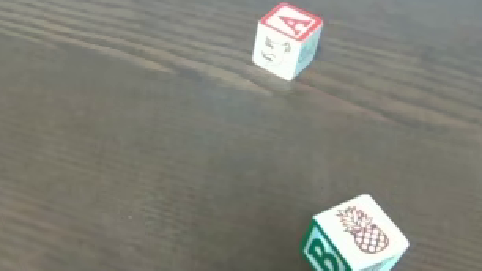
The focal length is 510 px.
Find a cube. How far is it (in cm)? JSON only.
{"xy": [355, 246], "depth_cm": 21.0}
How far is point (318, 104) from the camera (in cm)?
30.6
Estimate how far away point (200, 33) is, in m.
0.341
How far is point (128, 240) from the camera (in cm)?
24.0
